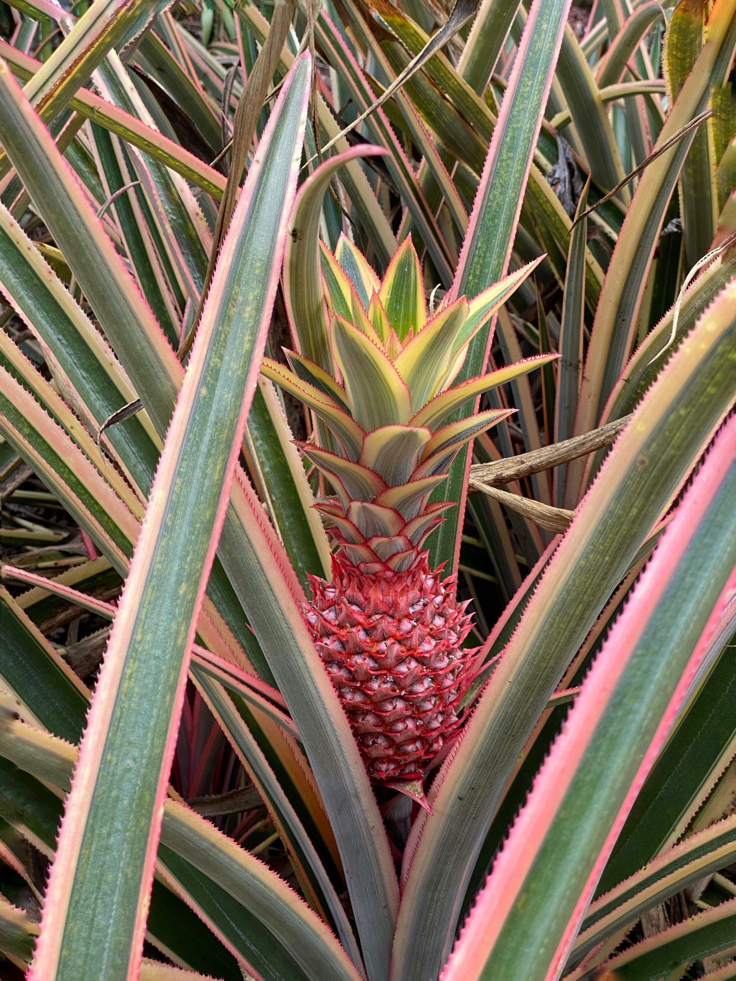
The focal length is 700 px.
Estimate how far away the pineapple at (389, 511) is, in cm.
48.2
